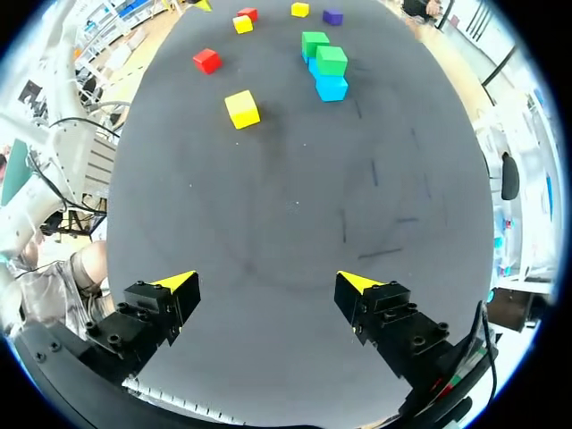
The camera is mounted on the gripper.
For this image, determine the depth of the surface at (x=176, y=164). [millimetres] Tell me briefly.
From the lens, the surface at (x=176, y=164) is about 213 millimetres away.
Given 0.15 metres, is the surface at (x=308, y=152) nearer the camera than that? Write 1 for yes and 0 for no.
0
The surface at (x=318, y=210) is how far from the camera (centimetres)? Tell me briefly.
The surface at (x=318, y=210) is at a depth of 19.1 centimetres.
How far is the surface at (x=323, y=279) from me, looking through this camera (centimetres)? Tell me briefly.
The distance from the camera to the surface at (x=323, y=279) is 18.2 centimetres.
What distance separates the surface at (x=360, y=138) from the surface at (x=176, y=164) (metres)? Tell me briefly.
Between the surface at (x=360, y=138) and the surface at (x=176, y=164), the distance is 0.229 metres.
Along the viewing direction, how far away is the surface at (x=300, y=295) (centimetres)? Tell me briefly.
The distance from the camera to the surface at (x=300, y=295) is 18.2 centimetres.
